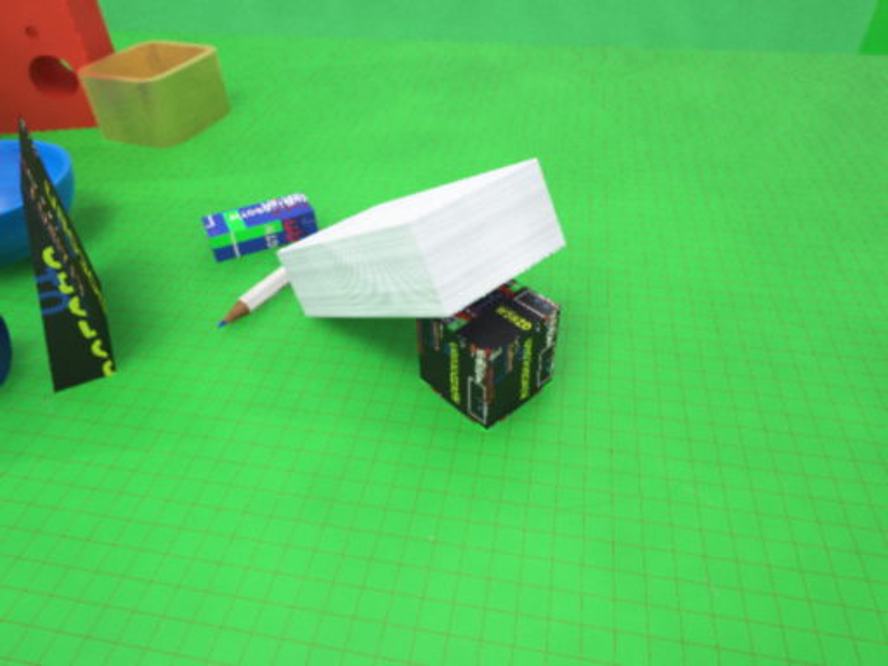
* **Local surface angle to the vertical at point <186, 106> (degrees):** 0
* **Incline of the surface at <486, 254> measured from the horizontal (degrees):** 59
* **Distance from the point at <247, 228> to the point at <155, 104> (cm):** 17.3
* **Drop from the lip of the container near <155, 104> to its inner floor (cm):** 4.1
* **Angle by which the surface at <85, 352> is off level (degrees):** 90
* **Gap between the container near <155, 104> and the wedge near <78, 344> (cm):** 16.9
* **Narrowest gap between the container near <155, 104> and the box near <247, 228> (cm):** 14.8
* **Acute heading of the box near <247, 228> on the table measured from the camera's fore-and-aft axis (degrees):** 64
